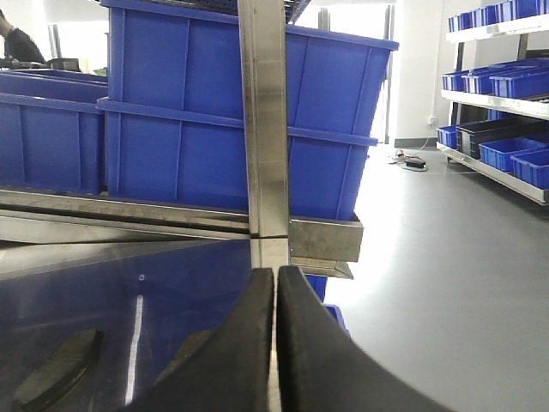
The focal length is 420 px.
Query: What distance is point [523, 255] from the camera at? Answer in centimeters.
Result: 257.7 centimeters, roughly.
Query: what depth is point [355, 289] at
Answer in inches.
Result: 88.6 inches or so.
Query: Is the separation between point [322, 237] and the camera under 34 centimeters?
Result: Nope.
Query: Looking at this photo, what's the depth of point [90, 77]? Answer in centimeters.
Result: It's about 106.3 centimeters away.
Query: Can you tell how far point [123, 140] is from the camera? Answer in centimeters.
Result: Depth: 71.8 centimeters.
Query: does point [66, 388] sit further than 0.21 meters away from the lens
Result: Yep.
